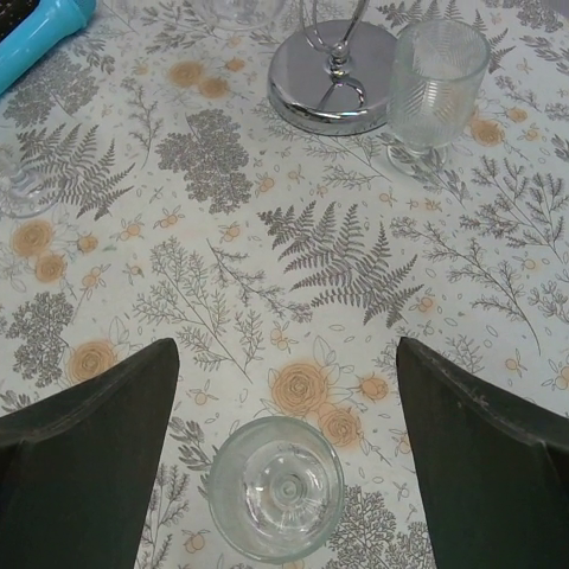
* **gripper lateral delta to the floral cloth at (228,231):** 5.6 cm to the left
